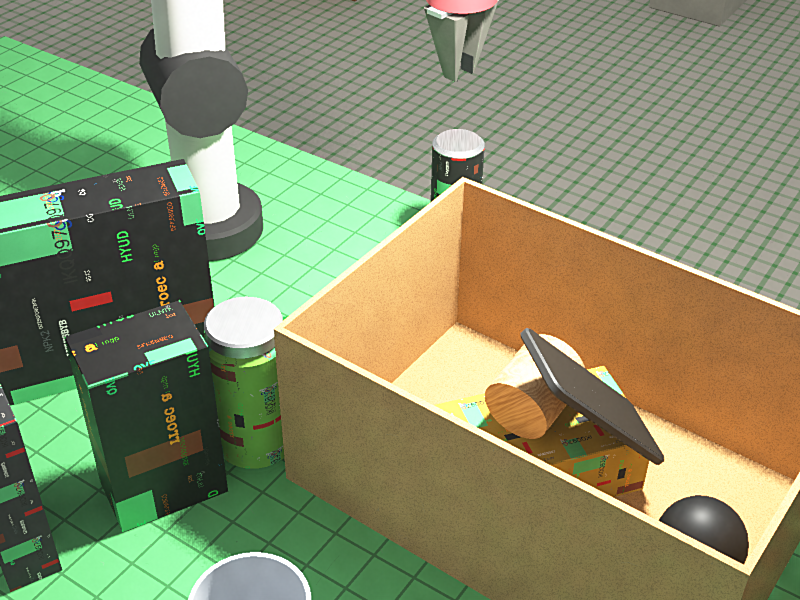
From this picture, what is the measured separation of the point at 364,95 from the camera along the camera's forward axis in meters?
2.860

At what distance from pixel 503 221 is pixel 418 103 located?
189.1 cm

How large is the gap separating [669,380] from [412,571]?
28.7 cm

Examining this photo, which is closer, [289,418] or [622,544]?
[622,544]

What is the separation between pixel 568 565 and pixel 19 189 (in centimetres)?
82.0

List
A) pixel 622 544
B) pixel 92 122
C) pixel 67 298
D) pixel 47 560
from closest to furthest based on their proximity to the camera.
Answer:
pixel 622 544 → pixel 47 560 → pixel 67 298 → pixel 92 122

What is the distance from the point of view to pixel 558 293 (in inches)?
39.23

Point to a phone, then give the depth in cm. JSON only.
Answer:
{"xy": [591, 396], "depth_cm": 82.8}

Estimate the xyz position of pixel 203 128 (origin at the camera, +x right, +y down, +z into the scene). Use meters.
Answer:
(-0.193, -0.168, 1.084)

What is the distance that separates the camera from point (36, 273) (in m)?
0.935

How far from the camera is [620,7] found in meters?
3.279

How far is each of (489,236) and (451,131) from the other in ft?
0.550

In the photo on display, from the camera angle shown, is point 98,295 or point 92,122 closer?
point 98,295

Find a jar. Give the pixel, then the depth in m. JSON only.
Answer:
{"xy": [246, 380], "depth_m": 0.879}

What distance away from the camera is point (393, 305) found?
0.974 meters

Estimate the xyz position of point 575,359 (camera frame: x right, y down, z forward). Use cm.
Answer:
(14.1, 4.8, 88.5)

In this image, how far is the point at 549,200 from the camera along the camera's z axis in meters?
2.497

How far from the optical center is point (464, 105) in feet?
9.266

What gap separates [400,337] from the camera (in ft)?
3.313
